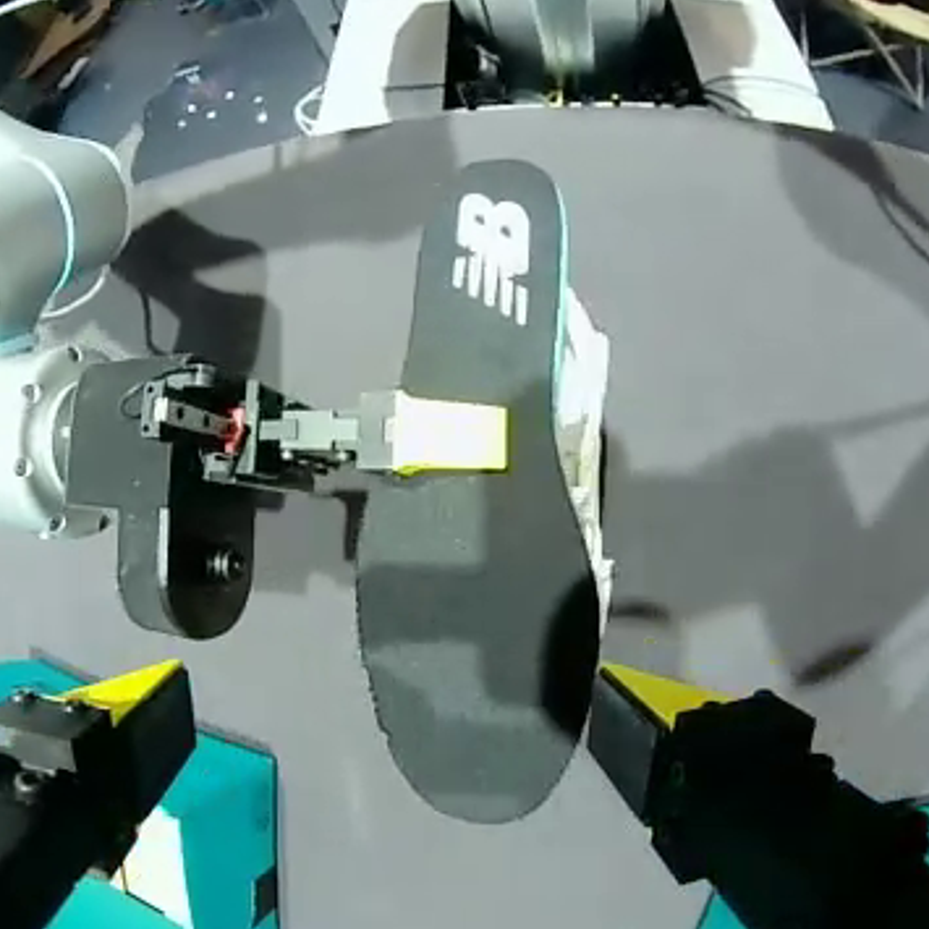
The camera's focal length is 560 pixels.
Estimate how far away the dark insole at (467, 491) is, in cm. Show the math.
Real span ≈ 7.1 cm
Edge pixels: (370, 491), (566, 491)
Apparent span = 566 - 370 = 196 px
Depth = focal length * real span / apparent span = 560 * 7.1 / 196 = 20.3 cm
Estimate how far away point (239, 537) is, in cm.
23.1
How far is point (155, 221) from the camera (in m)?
0.554
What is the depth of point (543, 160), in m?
0.426
